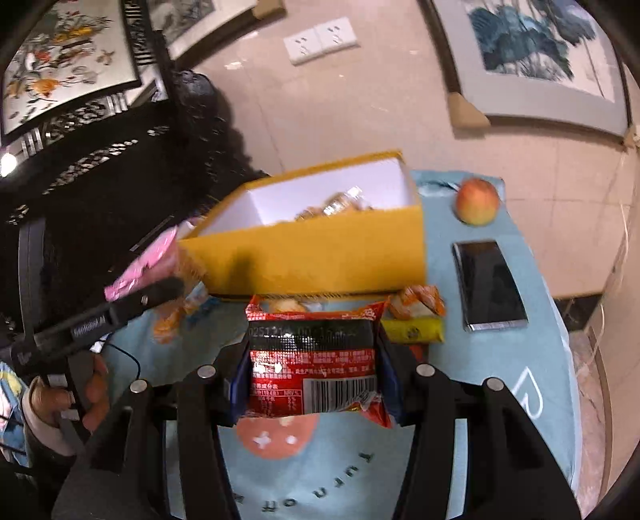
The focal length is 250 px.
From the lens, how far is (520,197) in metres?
0.48

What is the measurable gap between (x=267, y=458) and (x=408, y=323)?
0.610 ft

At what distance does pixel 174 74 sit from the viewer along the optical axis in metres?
0.45

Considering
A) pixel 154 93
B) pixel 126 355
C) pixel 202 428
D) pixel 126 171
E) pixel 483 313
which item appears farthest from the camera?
pixel 154 93

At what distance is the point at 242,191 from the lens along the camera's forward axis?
47.9 centimetres

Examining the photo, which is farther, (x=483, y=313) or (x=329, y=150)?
(x=329, y=150)

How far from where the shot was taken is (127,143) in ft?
1.32

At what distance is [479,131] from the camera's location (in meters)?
0.43

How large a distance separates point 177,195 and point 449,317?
2.146 ft

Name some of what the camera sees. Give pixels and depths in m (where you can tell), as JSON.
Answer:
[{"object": "open yellow cardboard box", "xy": [320, 252], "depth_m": 0.260}, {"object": "blue painting", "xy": [528, 44]}, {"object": "red-and-black foil snack packet", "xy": [316, 360], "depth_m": 0.088}, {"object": "wall sockets", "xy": [320, 40]}]

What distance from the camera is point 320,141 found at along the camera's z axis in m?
0.58

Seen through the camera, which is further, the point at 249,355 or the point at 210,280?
the point at 210,280

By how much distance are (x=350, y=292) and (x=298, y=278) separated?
6.3cm

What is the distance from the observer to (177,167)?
55.5 centimetres

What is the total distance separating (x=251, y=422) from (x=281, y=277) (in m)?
0.17

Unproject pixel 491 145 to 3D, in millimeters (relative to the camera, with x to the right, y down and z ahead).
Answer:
(422, -284, 437)

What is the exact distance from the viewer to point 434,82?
0.40 m

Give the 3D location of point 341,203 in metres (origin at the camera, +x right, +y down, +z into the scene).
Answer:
(0.033, -0.083, 0.343)
